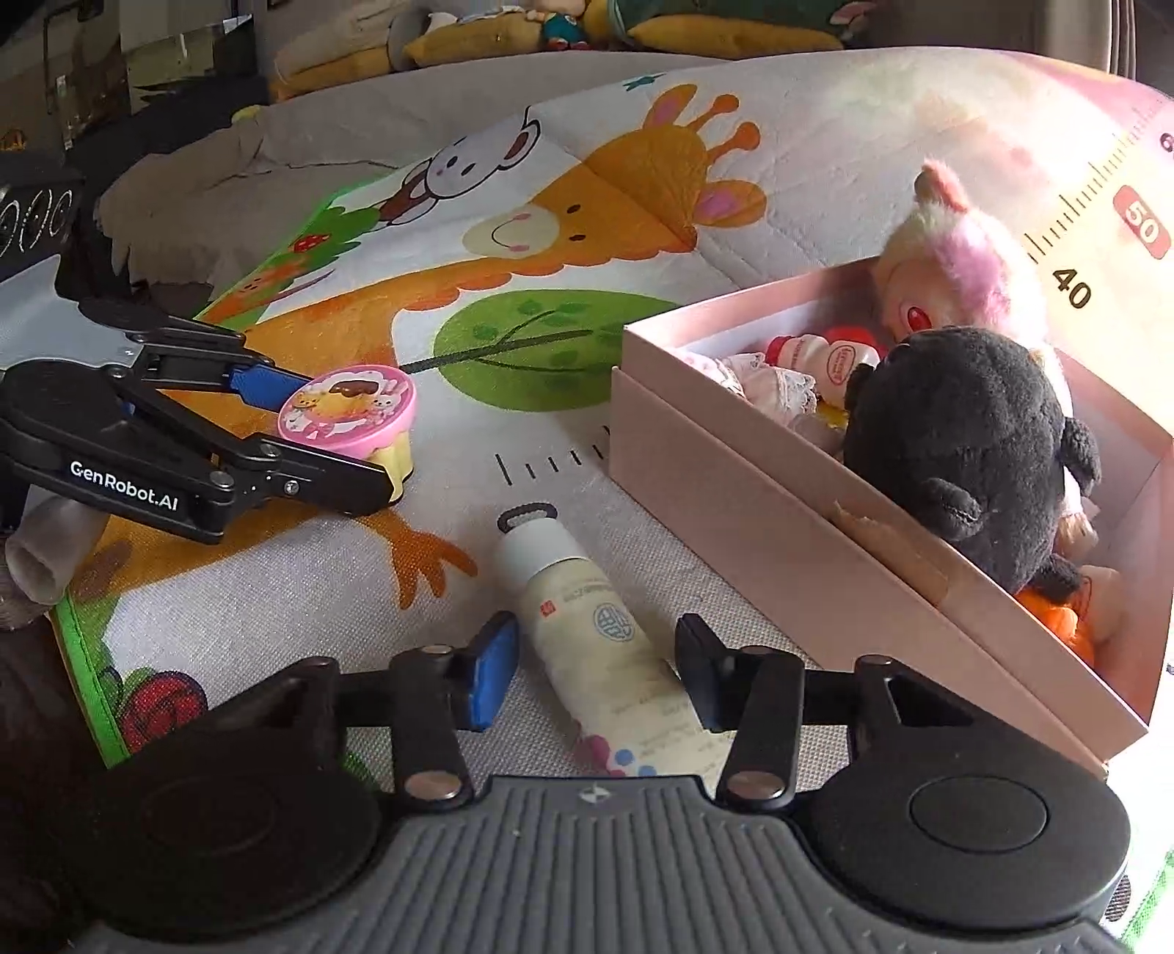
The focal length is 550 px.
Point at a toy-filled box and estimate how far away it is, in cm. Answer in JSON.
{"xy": [752, 498], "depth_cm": 15.5}
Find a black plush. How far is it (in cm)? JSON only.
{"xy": [960, 428], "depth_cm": 10.6}
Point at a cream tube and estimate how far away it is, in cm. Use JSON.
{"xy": [625, 697], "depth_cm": 11.8}
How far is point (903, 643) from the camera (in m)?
0.123
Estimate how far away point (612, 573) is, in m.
0.185
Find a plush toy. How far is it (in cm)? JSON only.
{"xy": [952, 266], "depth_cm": 16.8}
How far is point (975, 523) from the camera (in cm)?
10.4
